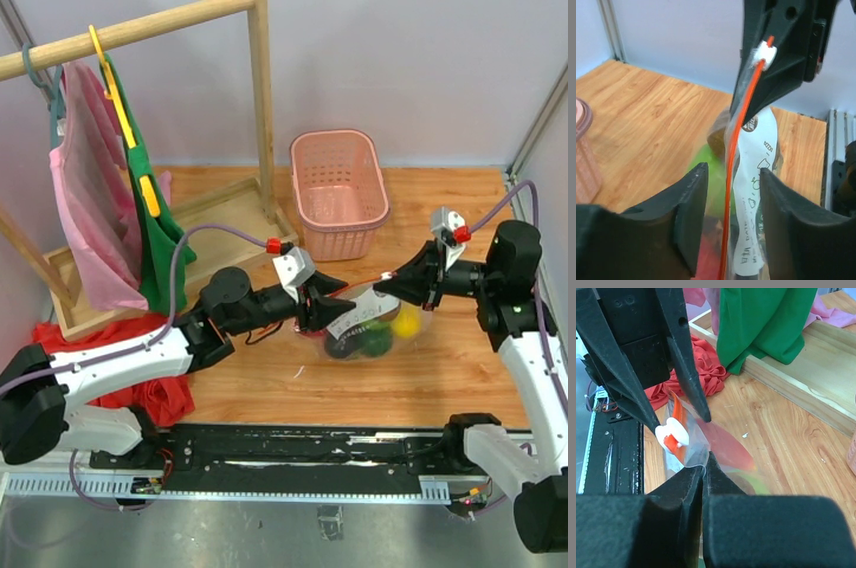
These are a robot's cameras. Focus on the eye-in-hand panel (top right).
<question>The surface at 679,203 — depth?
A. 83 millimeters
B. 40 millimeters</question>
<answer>A. 83 millimeters</answer>
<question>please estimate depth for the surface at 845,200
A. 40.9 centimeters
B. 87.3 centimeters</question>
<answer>A. 40.9 centimeters</answer>
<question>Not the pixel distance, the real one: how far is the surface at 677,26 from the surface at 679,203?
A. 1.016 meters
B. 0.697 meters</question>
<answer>B. 0.697 meters</answer>
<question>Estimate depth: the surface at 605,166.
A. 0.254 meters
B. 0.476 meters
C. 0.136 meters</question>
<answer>B. 0.476 meters</answer>
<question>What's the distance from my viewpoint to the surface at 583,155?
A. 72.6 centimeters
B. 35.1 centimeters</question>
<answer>B. 35.1 centimeters</answer>
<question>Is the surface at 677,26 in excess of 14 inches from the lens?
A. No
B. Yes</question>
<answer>B. Yes</answer>
